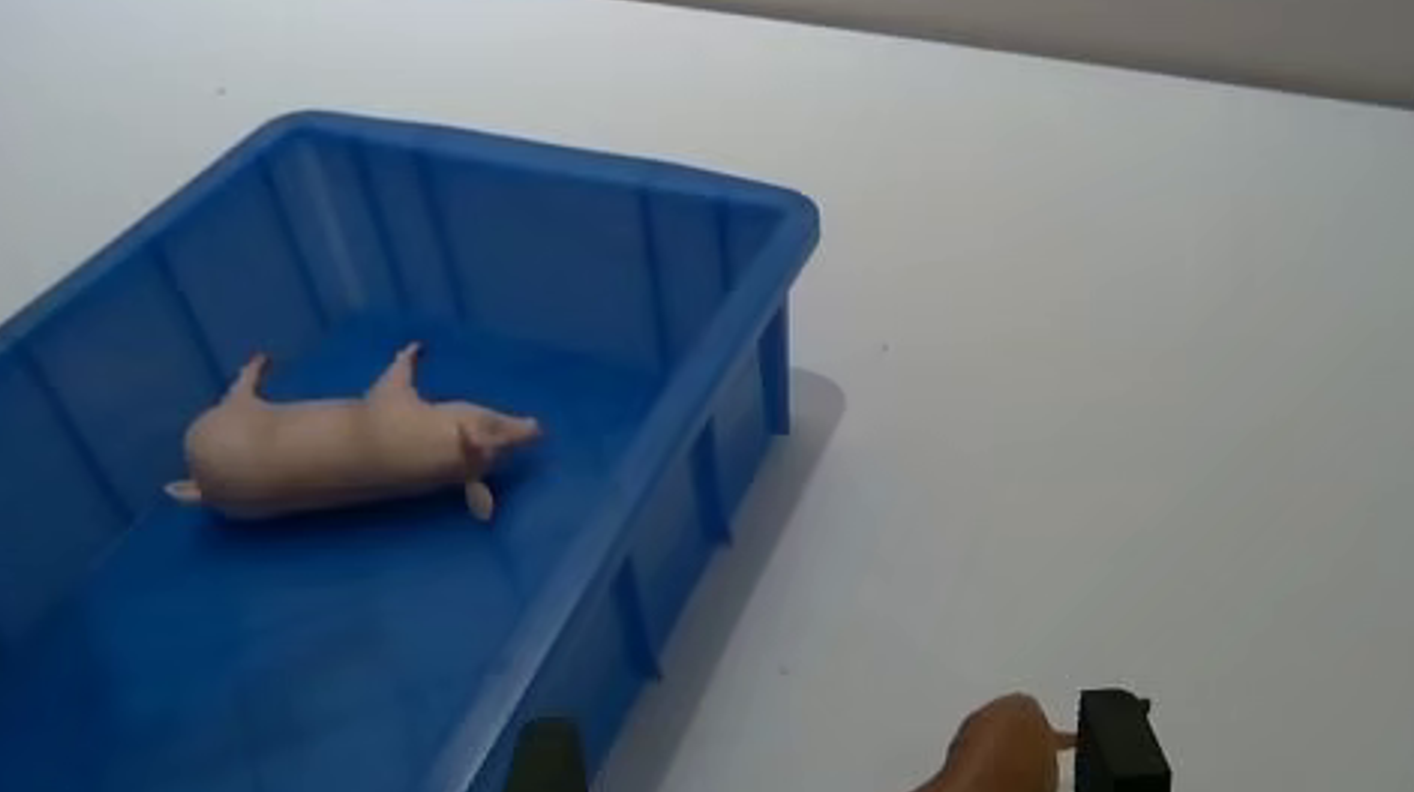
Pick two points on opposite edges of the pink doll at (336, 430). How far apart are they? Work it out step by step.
Physical size ≈ 9.3 cm
Edge pixels: (188, 428), (539, 433)
Size in pixels = √((539 − 188)² + (433 − 428)²) = 351 px
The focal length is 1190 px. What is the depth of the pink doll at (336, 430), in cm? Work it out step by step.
Distance from the camera = focal length × physical size / size in pixels = 1190 × 9.3 / 351 = 31.5 cm
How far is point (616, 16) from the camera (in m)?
0.57
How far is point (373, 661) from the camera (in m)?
0.30
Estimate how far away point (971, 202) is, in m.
0.45
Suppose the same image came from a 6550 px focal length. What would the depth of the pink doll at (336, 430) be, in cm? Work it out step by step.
Distance from the camera = focal length × physical size / size in pixels = 6550 × 9.3 / 351 = 173.5 cm
